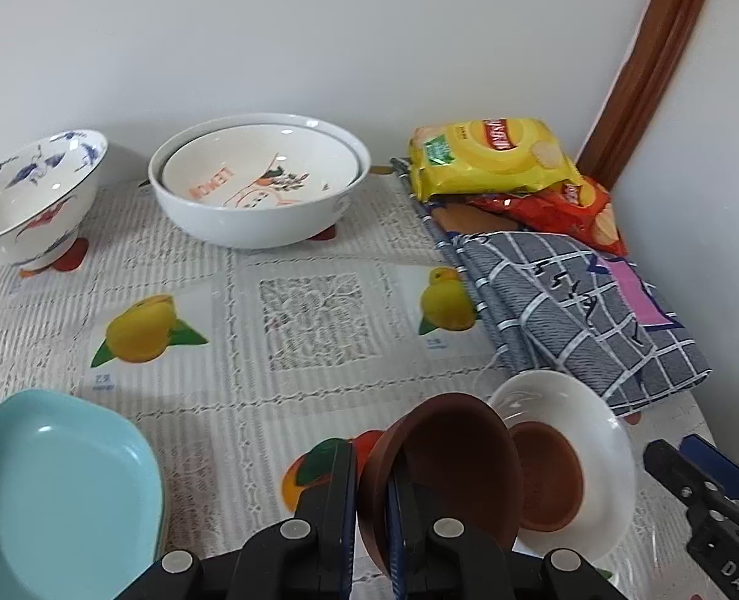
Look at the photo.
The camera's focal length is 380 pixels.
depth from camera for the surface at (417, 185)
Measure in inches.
15.3 in

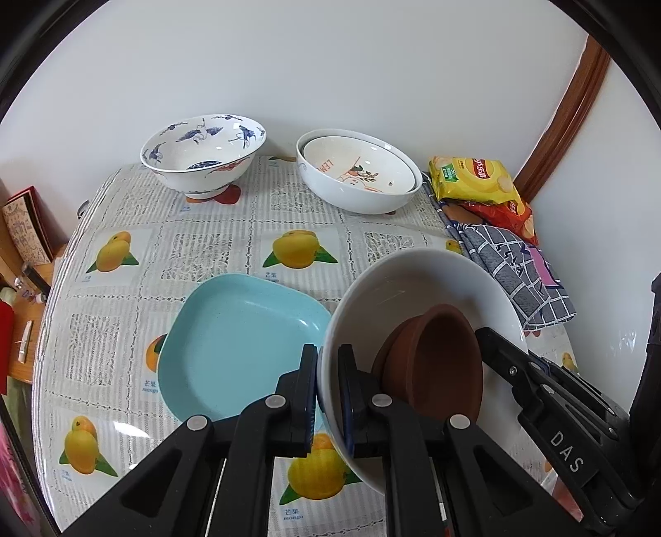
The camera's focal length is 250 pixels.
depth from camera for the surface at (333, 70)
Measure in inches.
11.9 in

